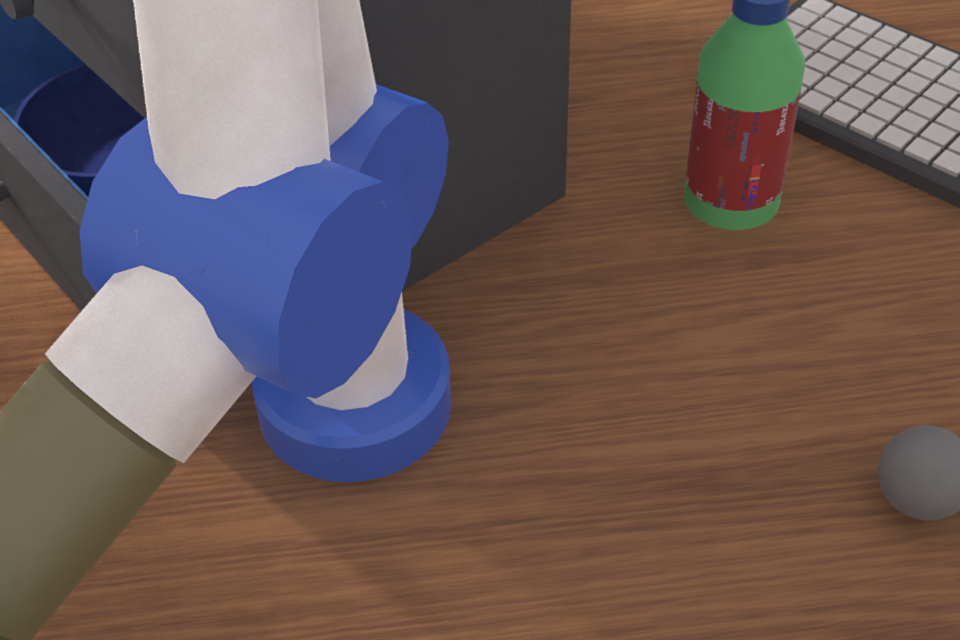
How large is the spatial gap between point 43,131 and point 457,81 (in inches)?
11.41

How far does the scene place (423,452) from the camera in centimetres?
66.8

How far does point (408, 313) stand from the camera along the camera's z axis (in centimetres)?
69.6

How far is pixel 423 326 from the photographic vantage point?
2.262ft

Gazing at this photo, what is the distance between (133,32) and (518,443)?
0.909ft

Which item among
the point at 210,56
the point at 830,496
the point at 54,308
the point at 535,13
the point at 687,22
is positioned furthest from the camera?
the point at 687,22

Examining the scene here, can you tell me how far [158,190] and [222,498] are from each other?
0.268m

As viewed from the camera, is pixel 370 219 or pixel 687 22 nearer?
pixel 370 219

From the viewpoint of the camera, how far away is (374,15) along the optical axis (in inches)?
24.55

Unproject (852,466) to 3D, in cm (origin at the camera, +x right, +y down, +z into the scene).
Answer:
(18.7, 7.4, 66.3)

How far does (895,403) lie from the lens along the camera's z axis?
691mm

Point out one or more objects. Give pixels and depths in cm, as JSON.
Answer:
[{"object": "ball", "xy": [922, 472], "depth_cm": 61.1}]

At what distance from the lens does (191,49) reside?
0.408m

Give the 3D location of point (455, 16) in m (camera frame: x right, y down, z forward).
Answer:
(-0.012, -0.152, 0.660)

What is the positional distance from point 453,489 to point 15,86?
42.9 cm

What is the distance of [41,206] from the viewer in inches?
27.08

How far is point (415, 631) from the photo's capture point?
60.4 cm

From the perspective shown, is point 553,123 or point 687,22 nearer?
point 553,123
